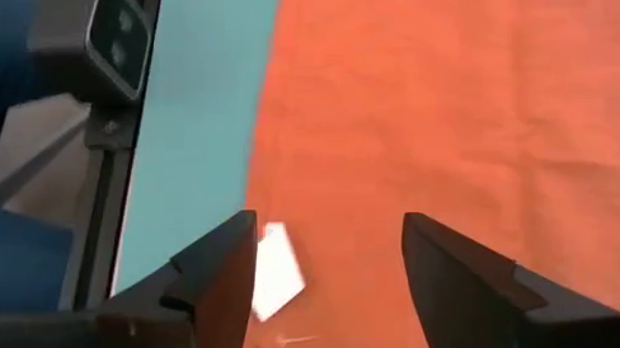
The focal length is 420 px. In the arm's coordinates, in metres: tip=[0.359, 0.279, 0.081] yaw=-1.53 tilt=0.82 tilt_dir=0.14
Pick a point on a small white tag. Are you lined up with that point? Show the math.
Small white tag: pixel (278, 277)
Where the gripper would land if it went straight down: (336, 277)
Error right in the picture ≈ -0.023 m
Error up in the picture ≈ 0.000 m
Picture right, in the arm's axes = (cos(yaw), sin(yaw)) = (cos(-1.53), sin(-1.53)) = (0.041, -0.999)
Picture up, in the arm's axes = (-sin(yaw), cos(yaw)) = (0.999, 0.041)
Move = error right × picture right + error up × picture up = -0.023 × (0.041, -0.999) + 0.000 × (0.999, 0.041) = (-0.001, 0.023) m
Goal = tip + move = (0.359, 0.279) + (-0.001, 0.023) = (0.358, 0.302) m
Length of the move = √((-0.001)² + 0.023²) = 0.023 m
Lined up (within 0.02 m)? 0.023 ≥ 0.02, so no
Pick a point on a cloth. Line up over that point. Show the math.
Cloth: pixel (477, 102)
Where the gripper would land if it went straight down: (336, 277)
Error right in the picture ≈ 0.069 m
Error up in the picture ≈ 0.079 m
Picture right, in the arm's axes = (cos(yaw), sin(yaw)) = (cos(-1.53), sin(-1.53)) = (0.041, -0.999)
Picture up, in the arm's axes = (-sin(yaw), cos(yaw)) = (0.999, 0.041)
Move = error right × picture right + error up × picture up = 0.069 × (0.041, -0.999) + 0.079 × (0.999, 0.041) = (0.082, -0.066) m
Goal = tip + move = (0.359, 0.279) + (0.082, -0.066) = (0.441, 0.213) m
Length of the move = √(0.082² + (-0.066)²) = 0.105 m
Lined up before moving (within 0.02 m)? 0.105 ≥ 0.02, so no
